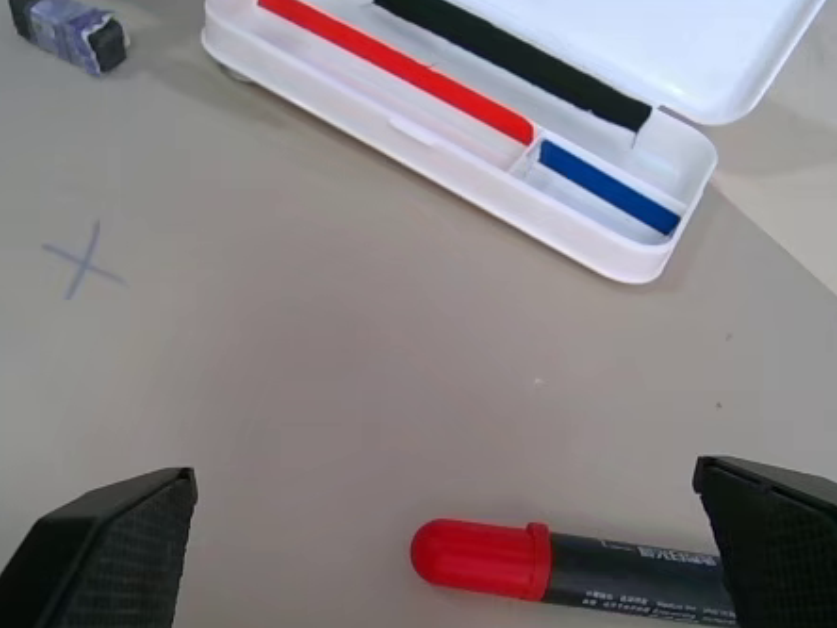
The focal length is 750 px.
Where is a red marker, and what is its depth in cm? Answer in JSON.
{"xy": [525, 562], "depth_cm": 17.6}
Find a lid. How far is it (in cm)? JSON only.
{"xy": [672, 61], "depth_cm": 28.3}
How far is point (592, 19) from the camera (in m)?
0.285
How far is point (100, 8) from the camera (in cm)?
28.1
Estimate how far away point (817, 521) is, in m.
0.075
